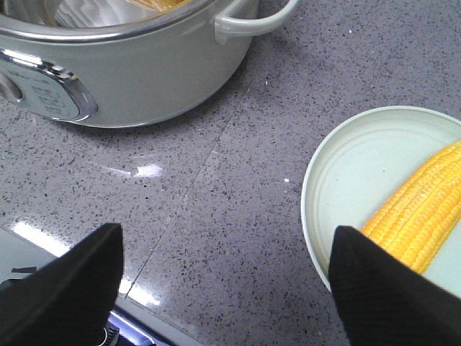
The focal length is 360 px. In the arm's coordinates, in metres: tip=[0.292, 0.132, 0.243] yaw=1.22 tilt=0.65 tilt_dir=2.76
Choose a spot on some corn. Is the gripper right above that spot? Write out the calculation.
Corn: pixel (416, 219)
Going straight down, the gripper lands at: (220, 260)
Offset right in the image: about 0.147 m
Offset up in the image: about 0.031 m
Image right, in the arm's axes = (cos(yaw), sin(yaw)) = (cos(1.22), sin(1.22)) = (0.344, 0.939)
Image up, in the arm's axes = (-sin(yaw), cos(yaw)) = (-0.939, 0.344)
Move = offset right * image right + offset up * image up = 0.147 * (0.344, 0.939) + 0.031 * (-0.939, 0.344) = (0.021, 0.149) m
Goal = tip + move = (0.292, 0.132) + (0.021, 0.149) = (0.313, 0.281) m
Length of the move = sqrt(0.021^2 + 0.149^2) = 0.150 m
Lined up (within 0.02 m)? 0.150 >= 0.02, so no
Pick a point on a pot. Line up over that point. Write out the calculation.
Pot: pixel (90, 63)
Going straight down, the gripper lands at: (220, 260)
Offset right in the image: about -0.081 m
Offset up in the image: about 0.110 m
Image right, in the arm's axes = (cos(yaw), sin(yaw)) = (cos(1.22), sin(1.22)) = (0.344, 0.939)
Image up, in the arm's axes = (-sin(yaw), cos(yaw)) = (-0.939, 0.344)
Move = offset right * image right + offset up * image up = -0.081 * (0.344, 0.939) + 0.110 * (-0.939, 0.344) = (-0.131, -0.038) m
Goal = tip + move = (0.292, 0.132) + (-0.131, -0.038) = (0.161, 0.094) m
Length of the move = sqrt((-0.131)^2 + (-0.038)^2) = 0.136 m
Already lined up (within 0.02 m)? 0.136 >= 0.02, so no
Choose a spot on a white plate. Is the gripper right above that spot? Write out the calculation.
White plate: pixel (369, 155)
Going straight down, the gripper lands at: (220, 260)
Offset right in the image: about 0.133 m
Offset up in the image: about 0.093 m
Image right, in the arm's axes = (cos(yaw), sin(yaw)) = (cos(1.22), sin(1.22)) = (0.344, 0.939)
Image up, in the arm's axes = (-sin(yaw), cos(yaw)) = (-0.939, 0.344)
Move = offset right * image right + offset up * image up = 0.133 * (0.344, 0.939) + 0.093 * (-0.939, 0.344) = (-0.042, 0.157) m
Goal = tip + move = (0.292, 0.132) + (-0.042, 0.157) = (0.250, 0.289) m
Length of the move = sqrt((-0.042)^2 + 0.157^2) = 0.163 m
Lined up (within 0.02 m)? 0.163 >= 0.02, so no
